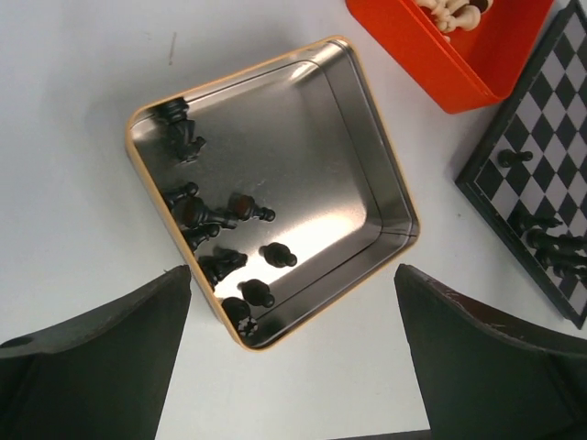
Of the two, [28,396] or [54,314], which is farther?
[54,314]

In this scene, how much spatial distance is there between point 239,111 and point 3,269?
19.6 centimetres

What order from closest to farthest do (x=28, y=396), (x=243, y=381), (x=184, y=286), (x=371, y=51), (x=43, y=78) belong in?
1. (x=28, y=396)
2. (x=184, y=286)
3. (x=43, y=78)
4. (x=243, y=381)
5. (x=371, y=51)

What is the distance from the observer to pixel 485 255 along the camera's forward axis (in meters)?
0.430

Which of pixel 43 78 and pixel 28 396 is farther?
pixel 43 78

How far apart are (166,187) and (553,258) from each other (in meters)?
0.452

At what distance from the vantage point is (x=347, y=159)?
33.2cm

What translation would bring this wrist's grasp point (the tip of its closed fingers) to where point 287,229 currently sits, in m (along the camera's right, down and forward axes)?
(-0.006, -0.012, 0.162)

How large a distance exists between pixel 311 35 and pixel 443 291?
284 mm

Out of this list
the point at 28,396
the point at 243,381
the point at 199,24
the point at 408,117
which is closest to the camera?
the point at 28,396

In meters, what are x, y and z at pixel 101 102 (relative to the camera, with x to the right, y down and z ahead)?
(-0.137, -0.084, 0.249)

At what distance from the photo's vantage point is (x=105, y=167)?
25.2 cm

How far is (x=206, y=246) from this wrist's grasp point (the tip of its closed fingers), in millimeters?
149

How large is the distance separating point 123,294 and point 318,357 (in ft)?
0.596

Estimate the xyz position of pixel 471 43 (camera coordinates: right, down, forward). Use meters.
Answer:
(0.198, -0.203, 0.401)

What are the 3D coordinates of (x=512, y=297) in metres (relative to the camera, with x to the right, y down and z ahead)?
(0.277, 0.096, 0.457)

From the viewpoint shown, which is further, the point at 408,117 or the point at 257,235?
the point at 408,117

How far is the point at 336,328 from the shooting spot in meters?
0.343

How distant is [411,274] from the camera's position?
0.423 feet

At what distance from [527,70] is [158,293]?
0.486 metres

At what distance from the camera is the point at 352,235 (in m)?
0.340

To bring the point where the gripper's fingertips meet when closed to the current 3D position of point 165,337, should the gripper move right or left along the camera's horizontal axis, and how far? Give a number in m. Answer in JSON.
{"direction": "left", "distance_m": 0.043}

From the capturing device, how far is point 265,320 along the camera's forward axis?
0.958 ft

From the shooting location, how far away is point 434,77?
13.92 inches

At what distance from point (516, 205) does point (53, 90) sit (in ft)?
1.528

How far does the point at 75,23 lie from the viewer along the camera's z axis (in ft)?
0.791

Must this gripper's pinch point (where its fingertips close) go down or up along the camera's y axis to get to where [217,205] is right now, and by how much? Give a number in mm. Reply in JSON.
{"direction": "up", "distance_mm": 31}
